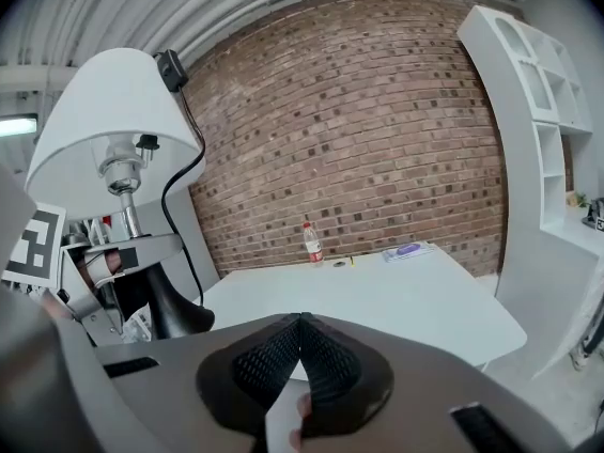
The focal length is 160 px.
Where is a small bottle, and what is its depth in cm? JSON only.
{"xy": [311, 241], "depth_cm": 75.0}
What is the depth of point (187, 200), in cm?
107.1
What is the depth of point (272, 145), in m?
0.88
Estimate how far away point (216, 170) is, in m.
1.04
